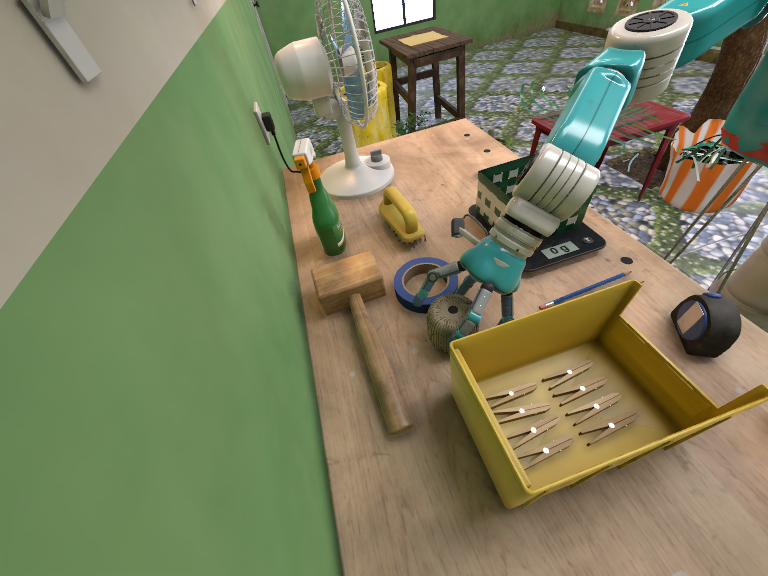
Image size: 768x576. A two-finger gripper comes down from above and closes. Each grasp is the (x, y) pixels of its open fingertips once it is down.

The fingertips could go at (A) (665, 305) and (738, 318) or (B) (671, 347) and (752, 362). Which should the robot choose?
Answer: A

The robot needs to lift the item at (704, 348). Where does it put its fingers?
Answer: [[665, 311], [754, 343]]

